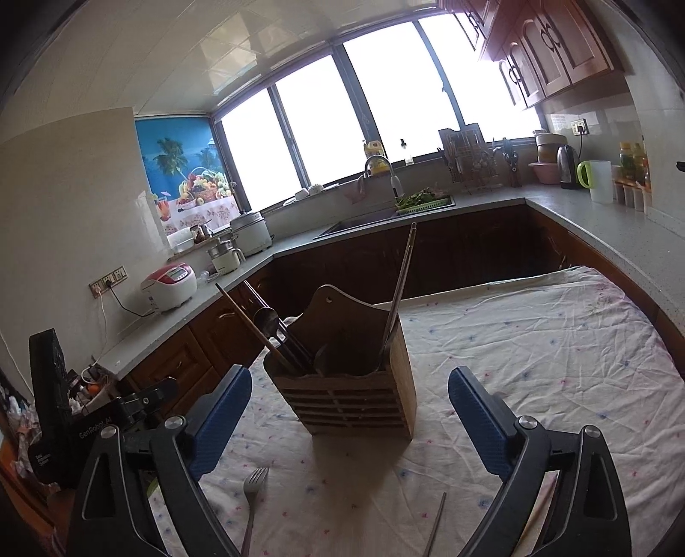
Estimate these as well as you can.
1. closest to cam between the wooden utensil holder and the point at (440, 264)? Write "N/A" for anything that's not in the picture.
The wooden utensil holder.
